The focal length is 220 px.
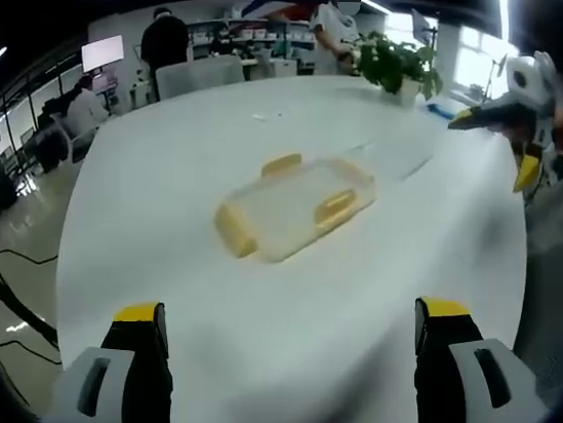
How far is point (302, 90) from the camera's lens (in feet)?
2.410

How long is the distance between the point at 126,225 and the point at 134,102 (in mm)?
2747

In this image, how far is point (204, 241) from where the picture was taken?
210mm

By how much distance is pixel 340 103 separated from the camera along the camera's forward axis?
61.2 centimetres

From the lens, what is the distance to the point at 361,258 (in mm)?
194

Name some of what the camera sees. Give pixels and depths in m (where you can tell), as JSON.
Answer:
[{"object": "clear plastic food container", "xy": [298, 205]}, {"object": "potted plant", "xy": [399, 62], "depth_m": 0.555}, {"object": "white table", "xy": [162, 182], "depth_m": 0.289}]

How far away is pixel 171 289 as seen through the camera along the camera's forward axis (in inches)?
6.63

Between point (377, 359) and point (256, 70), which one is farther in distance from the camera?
point (256, 70)

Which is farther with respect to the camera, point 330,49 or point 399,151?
point 330,49

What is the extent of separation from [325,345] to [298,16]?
5.803m

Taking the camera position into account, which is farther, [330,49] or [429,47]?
[330,49]

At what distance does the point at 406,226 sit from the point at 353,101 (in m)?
0.588

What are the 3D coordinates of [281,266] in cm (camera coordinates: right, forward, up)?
(0.0, 19.0, -4.9)

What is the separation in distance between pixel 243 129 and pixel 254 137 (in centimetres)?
5.1

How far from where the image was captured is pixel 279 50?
3.508 meters

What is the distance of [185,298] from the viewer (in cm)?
16.3

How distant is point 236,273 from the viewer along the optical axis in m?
0.184

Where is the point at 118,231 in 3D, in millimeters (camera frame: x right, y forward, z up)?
(-205, 215, -27)
